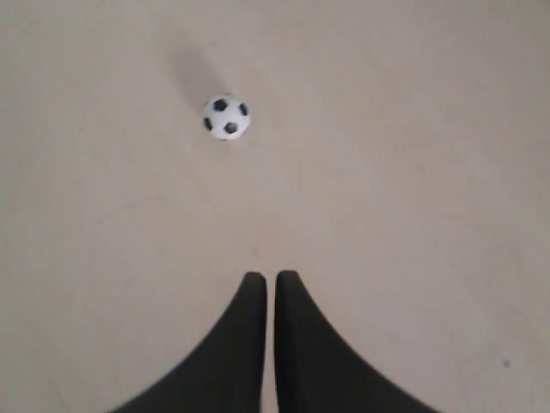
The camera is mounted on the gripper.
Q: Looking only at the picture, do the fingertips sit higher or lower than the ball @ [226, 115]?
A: lower
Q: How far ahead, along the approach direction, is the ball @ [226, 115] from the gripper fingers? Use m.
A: about 0.197 metres
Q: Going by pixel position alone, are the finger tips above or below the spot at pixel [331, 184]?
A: below
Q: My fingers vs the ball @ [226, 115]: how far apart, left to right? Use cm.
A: left: 3.1 centimetres
